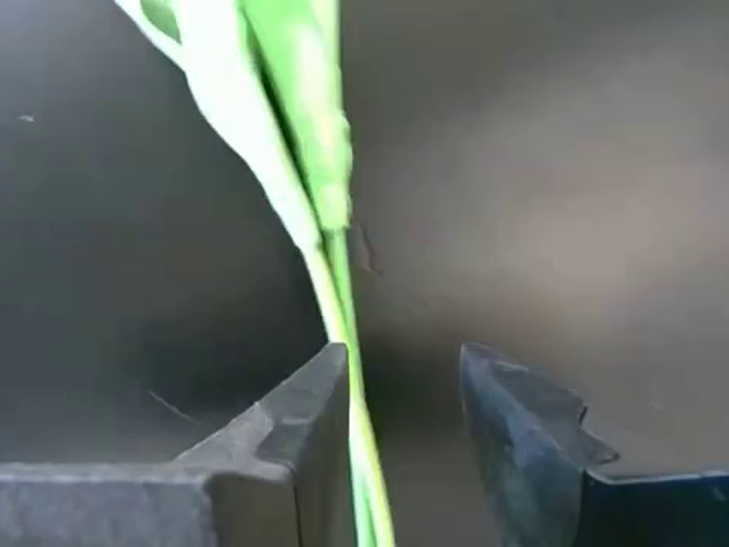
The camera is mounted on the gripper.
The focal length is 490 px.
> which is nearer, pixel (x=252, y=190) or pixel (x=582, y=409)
pixel (x=582, y=409)
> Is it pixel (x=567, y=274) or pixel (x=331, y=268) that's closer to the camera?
pixel (x=331, y=268)
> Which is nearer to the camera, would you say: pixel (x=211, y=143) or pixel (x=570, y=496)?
pixel (x=570, y=496)
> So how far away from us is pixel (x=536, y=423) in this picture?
70 mm
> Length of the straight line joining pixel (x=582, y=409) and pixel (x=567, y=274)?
81 mm
